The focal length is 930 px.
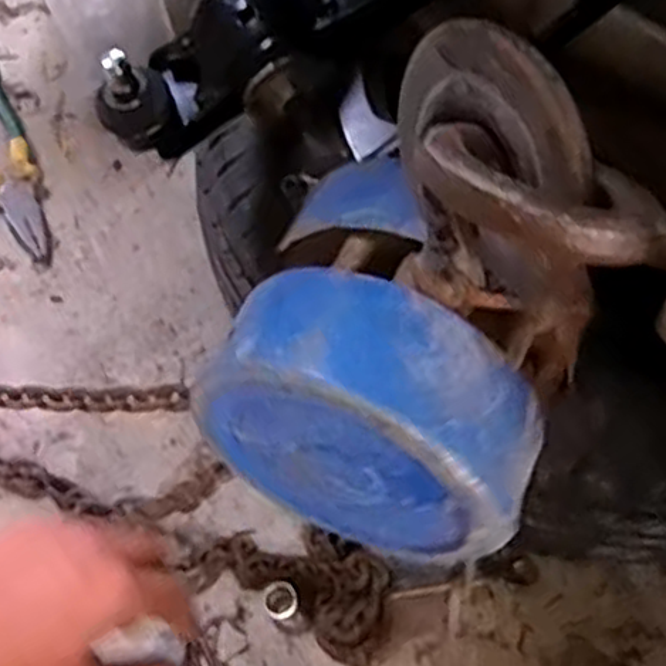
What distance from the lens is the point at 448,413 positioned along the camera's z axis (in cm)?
33.2

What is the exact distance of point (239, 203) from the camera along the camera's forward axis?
59.4cm

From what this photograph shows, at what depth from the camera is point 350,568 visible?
24.73 inches

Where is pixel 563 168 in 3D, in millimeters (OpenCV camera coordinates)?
(65, -47, 265)

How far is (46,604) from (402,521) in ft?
0.516

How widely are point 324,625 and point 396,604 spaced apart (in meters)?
0.056

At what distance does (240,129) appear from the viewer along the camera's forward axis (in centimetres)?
61.0

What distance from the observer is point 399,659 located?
627mm

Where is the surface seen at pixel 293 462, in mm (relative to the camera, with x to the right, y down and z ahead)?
(-17, 55, 397)

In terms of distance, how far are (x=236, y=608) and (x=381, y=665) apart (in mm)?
102

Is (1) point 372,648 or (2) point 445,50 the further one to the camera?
(1) point 372,648

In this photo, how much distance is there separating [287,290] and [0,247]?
46.8 centimetres

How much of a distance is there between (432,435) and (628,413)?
0.232 metres

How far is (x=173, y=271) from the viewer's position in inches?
29.57

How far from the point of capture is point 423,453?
1.082 feet

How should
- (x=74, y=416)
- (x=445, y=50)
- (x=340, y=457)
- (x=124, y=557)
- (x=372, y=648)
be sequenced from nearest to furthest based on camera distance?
(x=445, y=50) < (x=340, y=457) < (x=124, y=557) < (x=372, y=648) < (x=74, y=416)

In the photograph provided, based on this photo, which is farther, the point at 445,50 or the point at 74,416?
the point at 74,416

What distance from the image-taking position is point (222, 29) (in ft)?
1.650

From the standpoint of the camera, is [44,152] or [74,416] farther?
[44,152]

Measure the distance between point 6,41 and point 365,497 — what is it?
0.697 meters

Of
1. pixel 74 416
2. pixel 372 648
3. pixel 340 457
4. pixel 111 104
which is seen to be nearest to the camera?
pixel 340 457

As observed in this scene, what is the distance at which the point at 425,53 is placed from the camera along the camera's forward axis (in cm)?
30.7

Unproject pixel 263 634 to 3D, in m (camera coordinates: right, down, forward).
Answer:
(-0.046, 0.199, 0.623)
